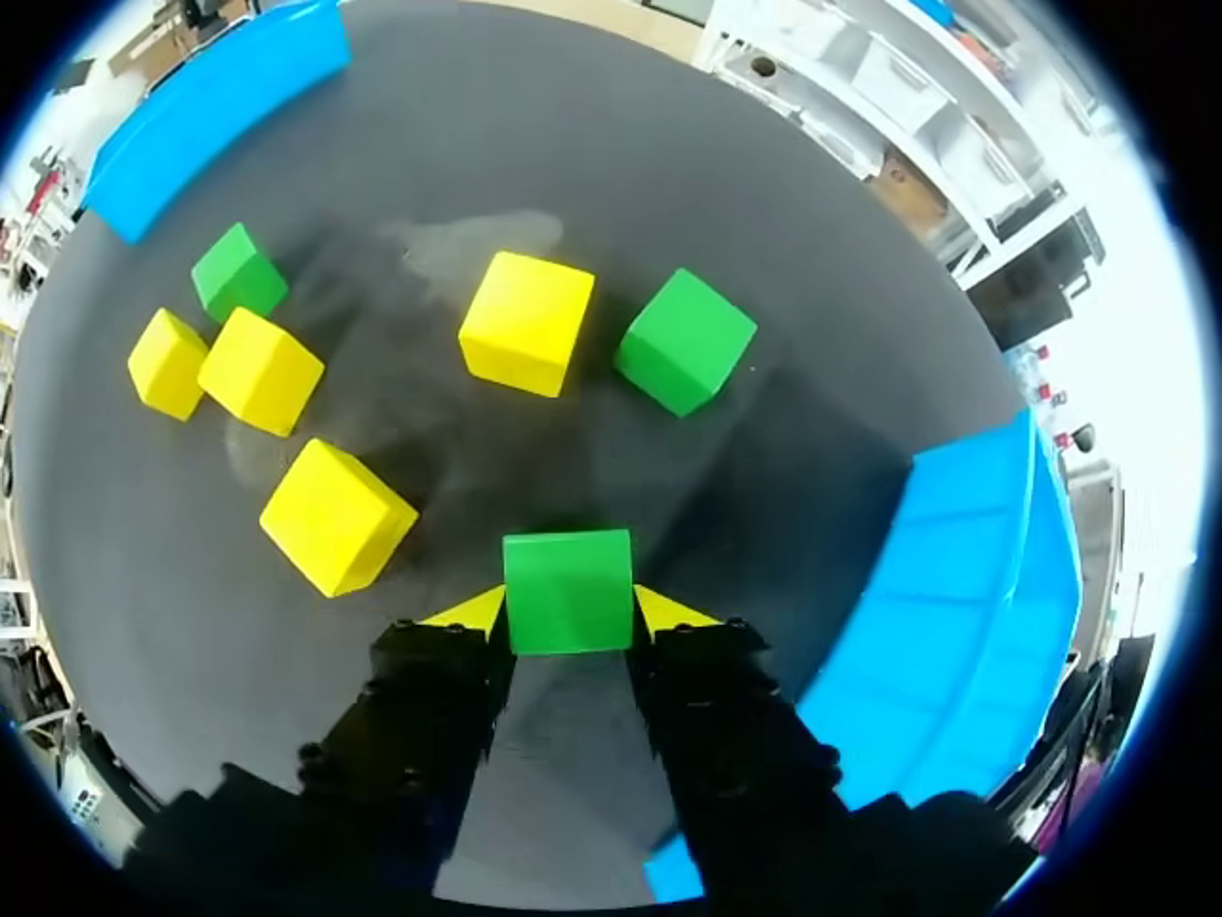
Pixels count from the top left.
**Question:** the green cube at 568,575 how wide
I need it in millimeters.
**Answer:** Around 29 mm across.

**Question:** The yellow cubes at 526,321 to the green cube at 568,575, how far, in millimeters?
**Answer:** I'd say 62 mm.

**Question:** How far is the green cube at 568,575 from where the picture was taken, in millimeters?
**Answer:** Somewhere near 87 mm.

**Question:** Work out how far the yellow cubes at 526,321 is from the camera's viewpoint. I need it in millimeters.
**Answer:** Its depth is about 98 mm.

